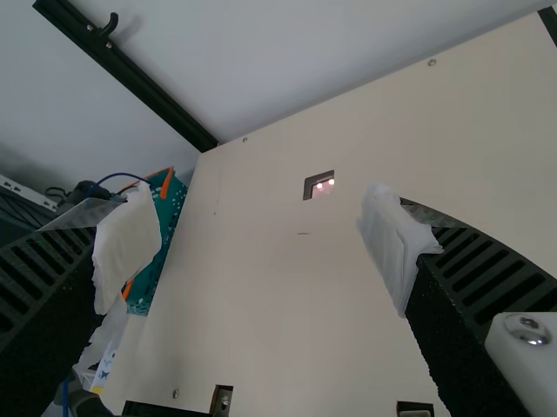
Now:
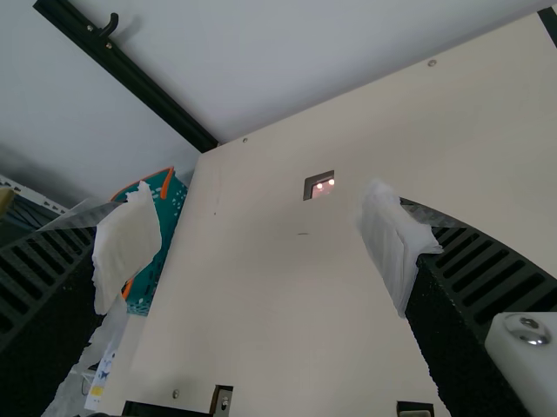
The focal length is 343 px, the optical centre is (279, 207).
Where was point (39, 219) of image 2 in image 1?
[39, 219]
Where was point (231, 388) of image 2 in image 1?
[231, 388]
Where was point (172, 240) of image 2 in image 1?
[172, 240]
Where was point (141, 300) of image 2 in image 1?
[141, 300]
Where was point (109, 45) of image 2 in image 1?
[108, 45]
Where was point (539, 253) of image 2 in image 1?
[539, 253]
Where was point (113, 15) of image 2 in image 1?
[113, 15]
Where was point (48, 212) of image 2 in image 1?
[48, 212]
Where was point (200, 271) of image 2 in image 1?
[200, 271]
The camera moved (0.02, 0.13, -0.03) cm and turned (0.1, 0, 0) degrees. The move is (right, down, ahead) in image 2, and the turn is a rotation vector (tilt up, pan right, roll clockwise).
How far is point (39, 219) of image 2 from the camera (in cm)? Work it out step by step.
In image 1: (39, 219)
Lens distortion: small
Without the rotation = (39, 219) rotated by (-0.1, 0, 0) degrees = (39, 220)
Shift in y = 220 - 219 = 1 px, too small to triangulate
Estimated depth: about 121.5 cm
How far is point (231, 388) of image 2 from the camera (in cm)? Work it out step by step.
In image 1: (231, 388)
Lens distortion: small
Without the rotation = (231, 388) rotated by (-0.1, 0, 0) degrees = (231, 389)
Shift in y = 389 - 388 = 1 px, too small to triangulate
Estimated depth: about 51.4 cm
